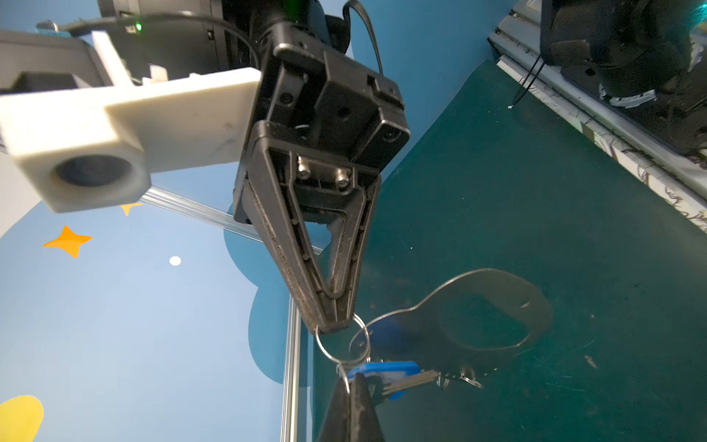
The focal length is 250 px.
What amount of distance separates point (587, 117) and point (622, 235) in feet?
0.497

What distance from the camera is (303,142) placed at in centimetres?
11.2

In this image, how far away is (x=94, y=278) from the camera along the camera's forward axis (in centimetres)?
50.8

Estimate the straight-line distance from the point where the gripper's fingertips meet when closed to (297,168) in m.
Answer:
0.085

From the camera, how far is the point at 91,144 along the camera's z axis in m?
0.075

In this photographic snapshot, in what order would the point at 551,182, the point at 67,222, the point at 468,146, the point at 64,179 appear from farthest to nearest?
the point at 67,222
the point at 468,146
the point at 551,182
the point at 64,179

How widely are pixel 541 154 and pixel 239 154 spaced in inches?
15.73

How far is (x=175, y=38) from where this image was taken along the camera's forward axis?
127 millimetres

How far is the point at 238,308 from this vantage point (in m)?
0.644

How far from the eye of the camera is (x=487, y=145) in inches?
16.73

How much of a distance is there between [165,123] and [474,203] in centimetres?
42.3

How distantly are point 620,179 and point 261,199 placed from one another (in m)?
0.377

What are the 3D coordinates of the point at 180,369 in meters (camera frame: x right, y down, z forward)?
(-0.349, 0.241, 0.517)

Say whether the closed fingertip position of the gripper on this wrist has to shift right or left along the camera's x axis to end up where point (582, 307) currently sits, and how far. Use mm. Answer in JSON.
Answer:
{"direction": "right", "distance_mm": 253}

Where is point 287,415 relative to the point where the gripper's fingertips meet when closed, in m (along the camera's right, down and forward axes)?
(-0.133, 0.301, 0.456)

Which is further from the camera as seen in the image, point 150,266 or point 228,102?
point 150,266

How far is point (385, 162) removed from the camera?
0.127 m

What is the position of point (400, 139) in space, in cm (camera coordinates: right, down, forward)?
(2.4, -4.6, 11.5)

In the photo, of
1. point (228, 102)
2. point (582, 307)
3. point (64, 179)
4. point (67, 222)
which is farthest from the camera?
point (67, 222)

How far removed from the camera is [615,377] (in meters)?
0.232

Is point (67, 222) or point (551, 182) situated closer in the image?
point (551, 182)

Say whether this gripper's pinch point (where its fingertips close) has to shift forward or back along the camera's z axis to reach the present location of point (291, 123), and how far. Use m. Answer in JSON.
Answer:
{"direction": "forward", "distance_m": 0.019}

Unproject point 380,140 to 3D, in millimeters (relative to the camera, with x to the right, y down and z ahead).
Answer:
(15, -45, 114)

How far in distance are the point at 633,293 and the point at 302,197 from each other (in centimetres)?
32.7

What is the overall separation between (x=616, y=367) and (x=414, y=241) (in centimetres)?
31.6

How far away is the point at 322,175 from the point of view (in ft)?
0.382
